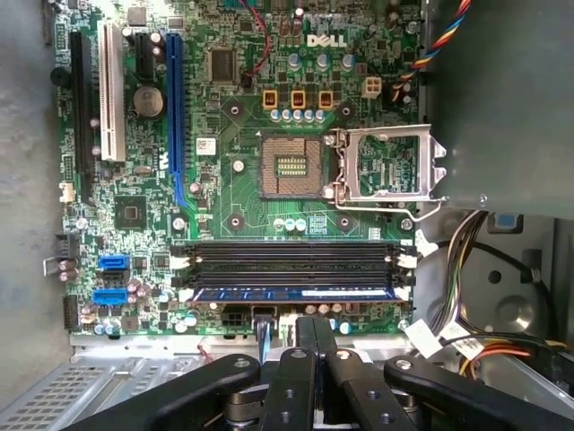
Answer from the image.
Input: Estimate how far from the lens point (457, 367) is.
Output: 25.7 centimetres
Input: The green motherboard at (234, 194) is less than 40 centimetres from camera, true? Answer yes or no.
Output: Yes
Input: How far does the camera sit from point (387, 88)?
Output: 23.9 centimetres
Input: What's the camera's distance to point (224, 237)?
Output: 24.6 centimetres
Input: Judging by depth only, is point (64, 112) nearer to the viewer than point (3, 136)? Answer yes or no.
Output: No
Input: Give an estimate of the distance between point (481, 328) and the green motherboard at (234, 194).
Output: 20.9 centimetres
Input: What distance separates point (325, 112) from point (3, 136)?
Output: 19.2 centimetres
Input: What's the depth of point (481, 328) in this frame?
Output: 26.6 centimetres
